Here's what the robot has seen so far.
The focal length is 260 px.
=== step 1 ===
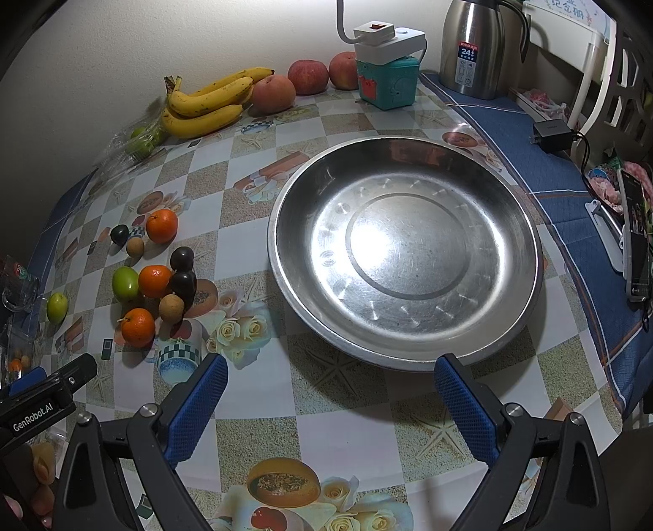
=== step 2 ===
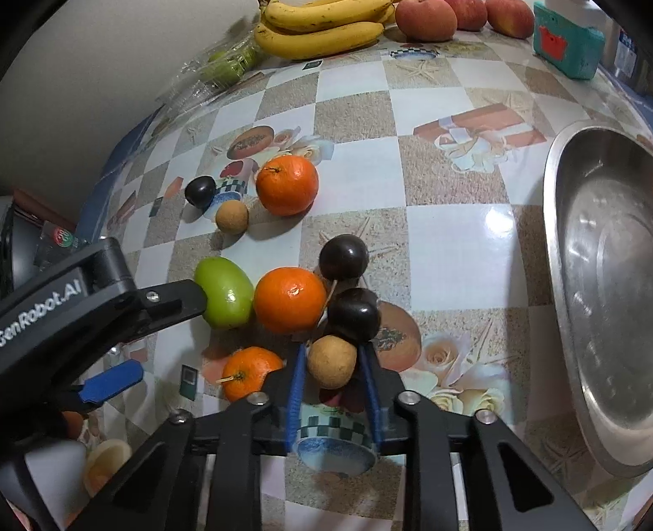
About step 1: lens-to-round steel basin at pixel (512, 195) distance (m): 0.196
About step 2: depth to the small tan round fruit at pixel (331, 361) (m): 0.110
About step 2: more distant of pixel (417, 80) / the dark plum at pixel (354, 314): pixel (417, 80)
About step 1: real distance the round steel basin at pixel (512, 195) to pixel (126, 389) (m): 0.421
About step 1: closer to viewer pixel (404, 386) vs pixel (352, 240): pixel (404, 386)
